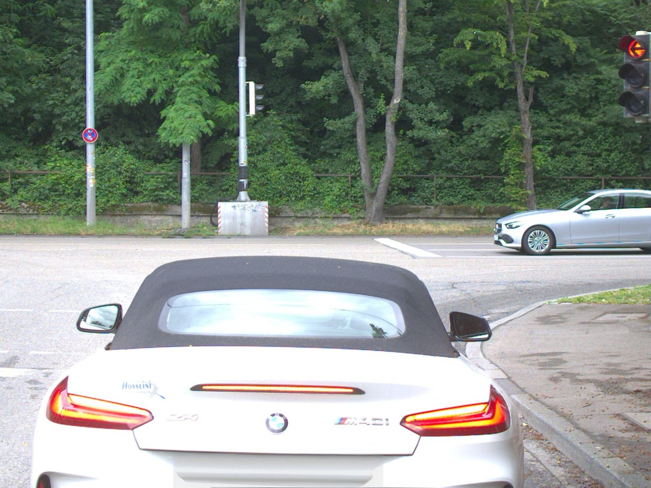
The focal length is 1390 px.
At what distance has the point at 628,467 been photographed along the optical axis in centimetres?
796

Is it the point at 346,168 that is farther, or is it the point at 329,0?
the point at 346,168

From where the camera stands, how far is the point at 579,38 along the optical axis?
4046 cm

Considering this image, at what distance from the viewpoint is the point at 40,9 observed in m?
47.6

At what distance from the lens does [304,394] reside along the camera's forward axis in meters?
4.65

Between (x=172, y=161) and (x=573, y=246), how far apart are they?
16600 millimetres

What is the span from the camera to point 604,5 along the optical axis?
41942mm

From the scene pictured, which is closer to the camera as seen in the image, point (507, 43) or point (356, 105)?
point (507, 43)

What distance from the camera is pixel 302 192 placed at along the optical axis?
4125 cm

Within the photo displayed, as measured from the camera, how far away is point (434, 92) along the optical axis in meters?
40.7

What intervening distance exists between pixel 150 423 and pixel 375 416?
76cm

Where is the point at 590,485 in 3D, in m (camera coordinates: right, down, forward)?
(1.52, 1.38, 8.01)

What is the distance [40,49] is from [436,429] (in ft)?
143

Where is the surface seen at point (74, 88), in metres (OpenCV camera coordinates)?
(-7.66, -4.71, 42.51)

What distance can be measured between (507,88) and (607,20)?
4.54m

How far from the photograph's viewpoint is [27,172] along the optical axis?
40.9 meters

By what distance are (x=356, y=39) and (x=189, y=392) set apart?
35.9m

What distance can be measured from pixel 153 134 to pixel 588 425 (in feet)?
114

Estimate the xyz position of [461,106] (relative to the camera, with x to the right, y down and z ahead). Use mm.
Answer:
(4101, -4119, 42203)

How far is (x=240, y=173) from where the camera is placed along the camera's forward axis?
41195mm

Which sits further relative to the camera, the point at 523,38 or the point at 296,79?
the point at 296,79
